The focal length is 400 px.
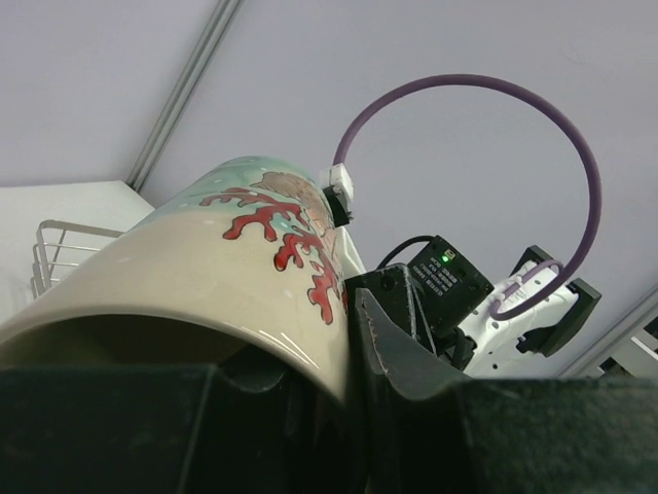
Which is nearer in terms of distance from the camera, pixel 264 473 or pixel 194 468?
pixel 194 468

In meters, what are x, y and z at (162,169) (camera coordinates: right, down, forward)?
(-0.413, -0.188, 0.962)

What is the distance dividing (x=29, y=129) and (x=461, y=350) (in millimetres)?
752

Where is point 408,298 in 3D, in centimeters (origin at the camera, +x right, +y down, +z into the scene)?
(3.5, 2.4, 19.2)

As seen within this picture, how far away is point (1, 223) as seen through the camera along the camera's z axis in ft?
2.00

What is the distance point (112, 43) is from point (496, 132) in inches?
27.87

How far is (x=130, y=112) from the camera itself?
83.0 cm

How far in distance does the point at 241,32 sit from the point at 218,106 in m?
0.16

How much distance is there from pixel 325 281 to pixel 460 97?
2.497 ft

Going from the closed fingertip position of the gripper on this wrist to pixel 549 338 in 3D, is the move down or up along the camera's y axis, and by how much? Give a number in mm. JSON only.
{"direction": "down", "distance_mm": 88}

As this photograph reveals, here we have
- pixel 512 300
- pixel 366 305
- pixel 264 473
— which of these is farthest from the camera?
pixel 512 300

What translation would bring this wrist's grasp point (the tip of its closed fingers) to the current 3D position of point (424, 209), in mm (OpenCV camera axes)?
(183, -98, 676)

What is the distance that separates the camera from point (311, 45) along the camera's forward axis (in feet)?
2.68

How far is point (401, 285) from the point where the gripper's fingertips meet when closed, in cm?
5.4

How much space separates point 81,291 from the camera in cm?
7.8

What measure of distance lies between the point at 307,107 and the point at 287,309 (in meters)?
0.82

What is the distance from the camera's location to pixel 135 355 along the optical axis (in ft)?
0.40

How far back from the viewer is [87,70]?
68.1 centimetres

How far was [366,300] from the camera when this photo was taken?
128 millimetres

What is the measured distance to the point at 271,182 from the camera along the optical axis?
141 mm

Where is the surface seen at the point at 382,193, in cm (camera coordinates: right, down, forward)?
(10.1, -11.2, 84.0)

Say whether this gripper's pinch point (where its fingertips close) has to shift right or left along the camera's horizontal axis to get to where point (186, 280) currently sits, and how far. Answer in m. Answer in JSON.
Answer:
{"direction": "left", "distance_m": 0.031}

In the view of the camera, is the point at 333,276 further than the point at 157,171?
No

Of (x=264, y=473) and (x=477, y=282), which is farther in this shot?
(x=477, y=282)

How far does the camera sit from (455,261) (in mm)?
276

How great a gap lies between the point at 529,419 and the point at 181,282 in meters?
0.07

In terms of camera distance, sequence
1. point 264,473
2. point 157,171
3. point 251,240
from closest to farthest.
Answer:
point 264,473
point 251,240
point 157,171
